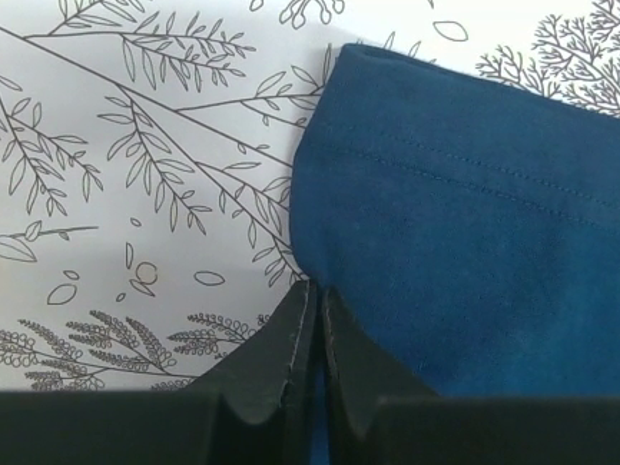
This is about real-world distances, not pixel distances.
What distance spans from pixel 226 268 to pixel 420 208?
0.176 feet

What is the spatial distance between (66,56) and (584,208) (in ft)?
0.456

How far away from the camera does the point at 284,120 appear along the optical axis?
14.3 centimetres

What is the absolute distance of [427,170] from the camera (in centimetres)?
14.6

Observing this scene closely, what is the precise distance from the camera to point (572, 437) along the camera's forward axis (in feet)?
0.103

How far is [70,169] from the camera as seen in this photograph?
144mm

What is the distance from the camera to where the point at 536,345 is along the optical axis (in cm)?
15.5

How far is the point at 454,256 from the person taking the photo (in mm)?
151

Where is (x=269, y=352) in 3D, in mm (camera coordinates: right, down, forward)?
(-7, 20, 95)

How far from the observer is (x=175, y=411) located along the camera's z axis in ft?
0.108

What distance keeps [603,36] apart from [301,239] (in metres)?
0.094

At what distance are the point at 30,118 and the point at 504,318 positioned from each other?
135mm

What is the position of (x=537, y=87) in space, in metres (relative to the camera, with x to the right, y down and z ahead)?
(0.059, -0.037, 0.144)

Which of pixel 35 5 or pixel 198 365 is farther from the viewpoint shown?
pixel 198 365

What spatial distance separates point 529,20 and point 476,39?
14 millimetres

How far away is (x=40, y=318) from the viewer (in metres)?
0.152

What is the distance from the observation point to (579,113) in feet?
0.475

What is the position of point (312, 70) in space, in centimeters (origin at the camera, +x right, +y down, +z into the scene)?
(0.1, -4.1, 14.1)
